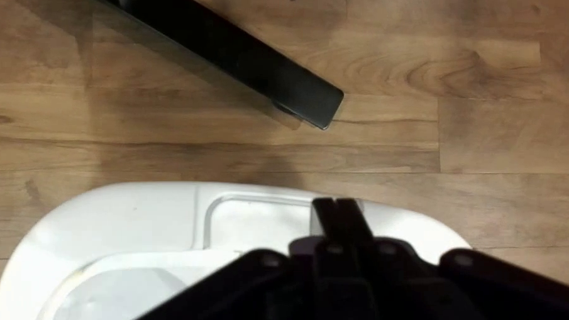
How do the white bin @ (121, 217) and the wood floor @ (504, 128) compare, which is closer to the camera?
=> the white bin
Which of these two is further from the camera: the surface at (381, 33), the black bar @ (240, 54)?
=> the surface at (381, 33)
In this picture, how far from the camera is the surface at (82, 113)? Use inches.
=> 31.5 in
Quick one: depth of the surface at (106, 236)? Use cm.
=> 24.5 cm
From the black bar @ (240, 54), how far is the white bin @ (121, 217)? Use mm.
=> 583 mm
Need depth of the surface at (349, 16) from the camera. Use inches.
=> 36.7 in
